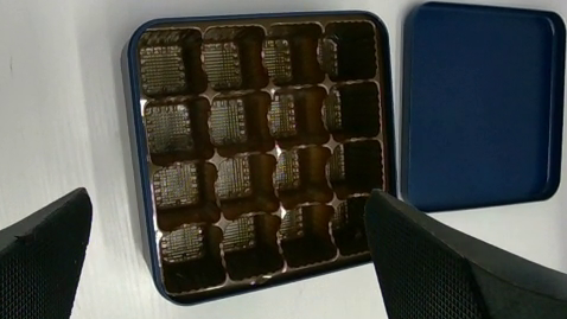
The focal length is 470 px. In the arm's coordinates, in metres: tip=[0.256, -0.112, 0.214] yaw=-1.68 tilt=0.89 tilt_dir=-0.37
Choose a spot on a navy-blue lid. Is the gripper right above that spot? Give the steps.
Navy-blue lid: at (483, 67)
Spot straight below the gripper: (156, 169)
Gap right in the picture ≈ 0.311 m
Gap up in the picture ≈ 0.086 m
Picture right, in the arm's axes = (cos(yaw), sin(yaw)) = (cos(-1.68), sin(-1.68)) = (-0.109, -0.994)
Picture up, in the arm's axes = (-sin(yaw), cos(yaw)) = (0.994, -0.109)
Move = gap right × picture right + gap up × picture up = 0.311 × (-0.109, -0.994) + 0.086 × (0.994, -0.109) = (0.052, -0.319) m
Target = tip + move = (0.256, -0.112) + (0.052, -0.319) = (0.308, -0.431) m
Distance to move = √(0.052² + (-0.319)²) = 0.323 m
Lined up (within 0.02 m)? 0.323 ≥ 0.02, so no
